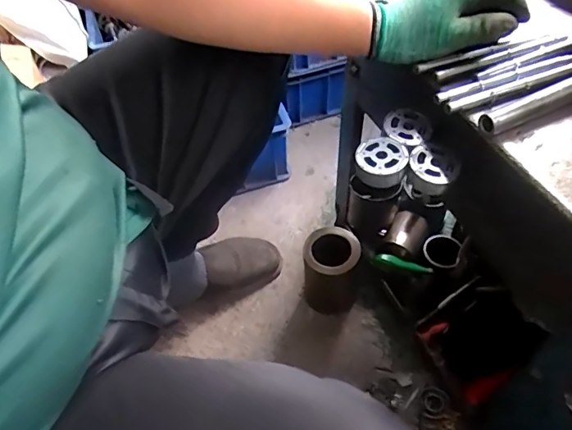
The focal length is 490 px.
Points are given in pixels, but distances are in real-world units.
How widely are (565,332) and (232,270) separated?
1.658 ft

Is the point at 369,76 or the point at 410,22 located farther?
the point at 369,76

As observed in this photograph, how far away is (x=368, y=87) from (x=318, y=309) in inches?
14.89

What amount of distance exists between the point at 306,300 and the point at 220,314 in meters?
0.148

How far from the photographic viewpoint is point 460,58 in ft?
1.658

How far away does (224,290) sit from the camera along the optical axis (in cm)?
84.1

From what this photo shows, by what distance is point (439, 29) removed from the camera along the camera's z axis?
1.598 ft

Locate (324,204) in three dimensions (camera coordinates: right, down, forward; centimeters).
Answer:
(7.6, -2.0, 97.6)

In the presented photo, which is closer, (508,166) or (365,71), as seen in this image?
(508,166)

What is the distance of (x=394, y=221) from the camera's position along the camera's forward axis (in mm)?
853

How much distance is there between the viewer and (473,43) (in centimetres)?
48.8

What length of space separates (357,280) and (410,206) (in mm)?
182

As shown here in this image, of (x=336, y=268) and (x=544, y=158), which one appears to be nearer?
(x=544, y=158)

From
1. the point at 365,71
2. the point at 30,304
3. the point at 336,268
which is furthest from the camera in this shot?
the point at 336,268

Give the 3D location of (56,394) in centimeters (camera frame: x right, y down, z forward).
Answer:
(-14.8, 11.5, 31.4)

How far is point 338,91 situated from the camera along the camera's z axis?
1.076 metres

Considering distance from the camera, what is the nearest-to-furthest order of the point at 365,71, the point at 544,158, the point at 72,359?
the point at 72,359 → the point at 544,158 → the point at 365,71

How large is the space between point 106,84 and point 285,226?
0.495 meters

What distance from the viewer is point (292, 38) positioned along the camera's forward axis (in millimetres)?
463

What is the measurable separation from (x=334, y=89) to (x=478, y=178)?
646 millimetres

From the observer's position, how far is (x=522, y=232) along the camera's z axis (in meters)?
0.449

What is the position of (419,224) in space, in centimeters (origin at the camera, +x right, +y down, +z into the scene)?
(23.4, 1.6, 85.0)

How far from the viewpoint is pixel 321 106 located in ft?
3.637
